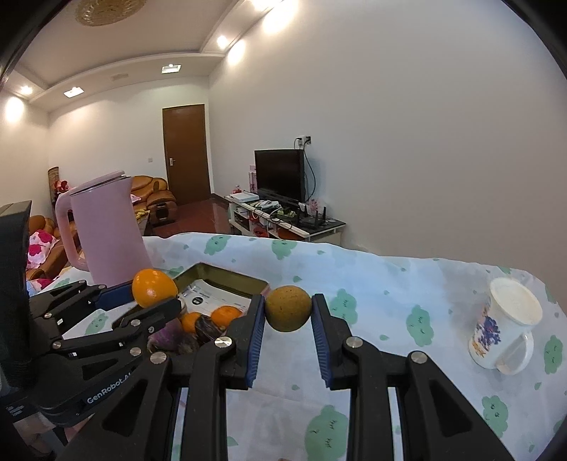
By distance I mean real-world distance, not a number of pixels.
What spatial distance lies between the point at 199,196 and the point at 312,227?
11.373 ft

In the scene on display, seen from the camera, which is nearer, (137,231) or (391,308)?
(391,308)

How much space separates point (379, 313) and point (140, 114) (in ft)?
15.550

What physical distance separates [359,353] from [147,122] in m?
4.704

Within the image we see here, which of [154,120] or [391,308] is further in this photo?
[154,120]

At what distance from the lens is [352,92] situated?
1204 mm

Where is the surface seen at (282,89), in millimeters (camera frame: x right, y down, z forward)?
(-33, -1533, 1759)

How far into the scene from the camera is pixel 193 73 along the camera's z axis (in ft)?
10.075

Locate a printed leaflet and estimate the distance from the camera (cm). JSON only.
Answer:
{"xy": [209, 298], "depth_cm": 34.1}

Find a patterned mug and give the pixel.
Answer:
[503, 329]

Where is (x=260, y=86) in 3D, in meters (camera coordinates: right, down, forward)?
(-0.302, -1.830, 2.038)

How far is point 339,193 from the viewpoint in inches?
62.32

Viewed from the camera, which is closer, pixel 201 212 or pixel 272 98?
pixel 272 98

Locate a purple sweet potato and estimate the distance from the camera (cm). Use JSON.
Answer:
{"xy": [166, 333], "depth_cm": 21.7}

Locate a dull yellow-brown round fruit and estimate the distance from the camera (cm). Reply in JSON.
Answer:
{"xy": [288, 308], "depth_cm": 10.9}

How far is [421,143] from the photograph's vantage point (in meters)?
0.964

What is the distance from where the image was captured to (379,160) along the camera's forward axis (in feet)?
4.033

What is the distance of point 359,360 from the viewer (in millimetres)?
66

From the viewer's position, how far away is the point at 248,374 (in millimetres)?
67

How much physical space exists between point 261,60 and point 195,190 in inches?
114.88

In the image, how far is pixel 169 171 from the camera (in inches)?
144.10
